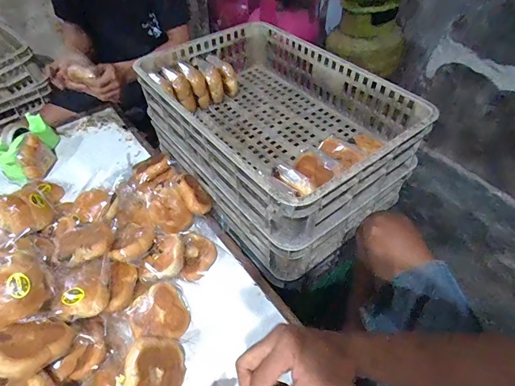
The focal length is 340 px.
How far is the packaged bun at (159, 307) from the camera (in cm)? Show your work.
Edges: (127, 313), (190, 313)
True size: about 12.7 cm
Size in pixels = 190 - 127 = 63 px
Distance from the camera = focal length * true size / size in pixels = 340 * 12.7 / 63 = 68.5 cm
